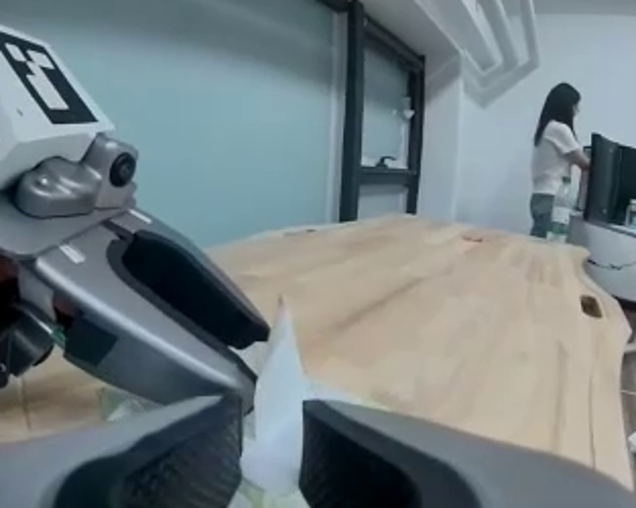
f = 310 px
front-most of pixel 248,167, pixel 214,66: pixel 214,66
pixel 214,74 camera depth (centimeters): 93.4
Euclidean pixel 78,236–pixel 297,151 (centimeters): 132.0
